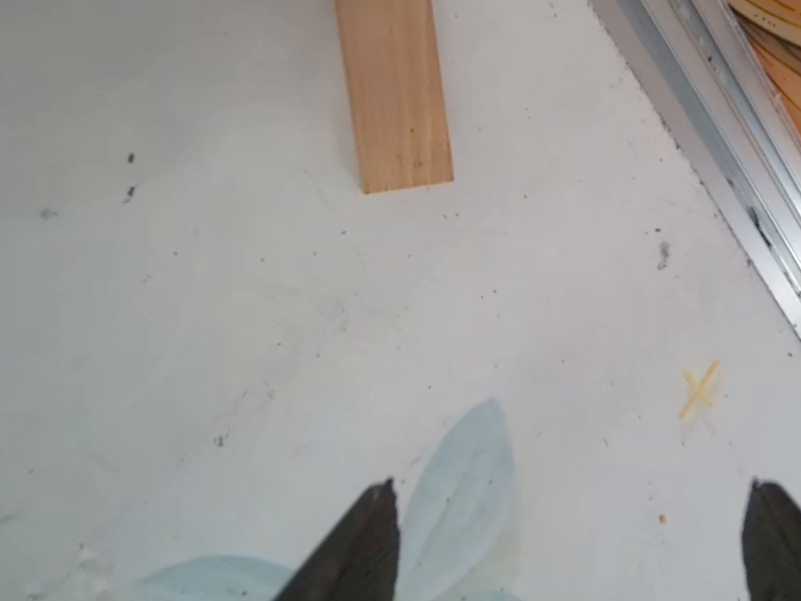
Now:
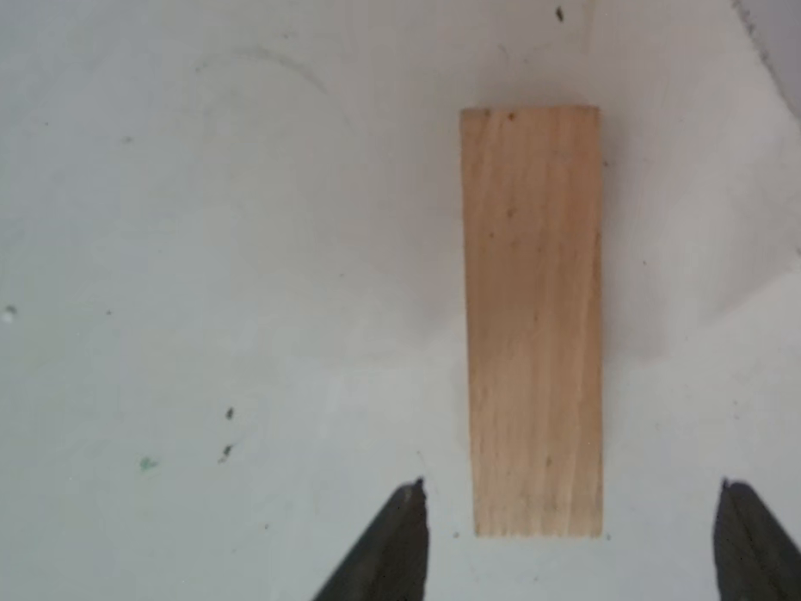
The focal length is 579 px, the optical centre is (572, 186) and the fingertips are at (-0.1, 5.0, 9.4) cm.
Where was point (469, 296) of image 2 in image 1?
[339, 19]
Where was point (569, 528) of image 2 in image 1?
[432, 177]
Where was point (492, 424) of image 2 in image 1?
[368, 109]
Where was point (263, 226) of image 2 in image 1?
out of view
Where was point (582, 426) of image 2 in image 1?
[431, 104]
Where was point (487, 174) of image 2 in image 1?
out of view
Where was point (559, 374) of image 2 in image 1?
[411, 69]
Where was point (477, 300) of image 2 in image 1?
[346, 20]
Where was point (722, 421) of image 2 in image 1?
[520, 121]
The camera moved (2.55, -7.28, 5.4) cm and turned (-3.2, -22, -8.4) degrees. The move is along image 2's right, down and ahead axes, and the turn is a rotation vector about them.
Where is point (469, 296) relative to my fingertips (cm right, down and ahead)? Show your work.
Match in image 1: (339, 19)
Lens distortion: small
Corrected for the turn = (339, 19) rotated by (3.2, 22, 8.4) degrees = (597, -20)
Disparity in y = -20 − 296 = -316 px
Pixels from centre = -20 − 186 = -206 px
Depth = (focal length × move down − pixels from centre × move ahead) ÷ disparity = (579 × (-7.28) − (-206) × 5.4) ÷ (-316) = (-4215.12 − (-1112.4)) ÷ (-316) = -3102.72 ÷ (-316) = 9.8 cm
Right of the camera ≈ -1.8 cm
Down from the camera ≈ 1.7 cm
From the fingertips = (right, down, depth) − fingertips = (-1.8, 1.7, 9.8) − (-0.1, 5.0, 9.4) = (-1.7, -3.3, 0.4) cm
Between the fingers? no
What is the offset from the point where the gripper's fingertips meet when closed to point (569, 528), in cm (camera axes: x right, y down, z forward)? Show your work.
Match in image 1: (432, 177)
Lens distortion: small
Corrected for the turn = (432, 177) rotated by (3.2, 22, 8.4) degrees = (662, 141)
Disparity in y = 141 − 528 = -387 px
Pixels from centre = 141 − 186 = -45 px
Depth = (focal length × move down − pixels from centre × move ahead) ÷ disparity = (579 × (-7.28) − (-45) × 5.4) ÷ (-387) = (-4215.12 − (-243)) ÷ (-387) = -3972.12 ÷ (-387) = 10.3 cm
Right of the camera ≈ -0.1 cm
Down from the camera ≈ 5.7 cm
From the fingertips = (right, down, depth) − fingertips = (-0.1, 5.7, 10.3) − (-0.1, 5.0, 9.4) = (0.0, 0.7, 0.9) cm
Between the fingers? yes
